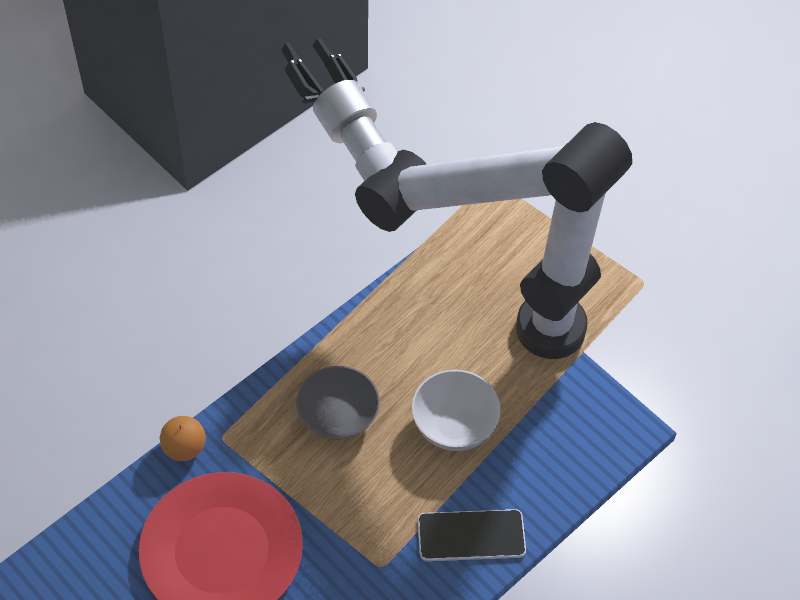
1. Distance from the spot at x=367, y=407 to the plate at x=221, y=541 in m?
0.32 metres
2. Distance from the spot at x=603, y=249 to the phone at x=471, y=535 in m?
1.32 metres
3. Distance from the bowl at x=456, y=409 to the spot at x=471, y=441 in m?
0.06 metres
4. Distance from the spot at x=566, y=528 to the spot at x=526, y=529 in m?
0.06 metres
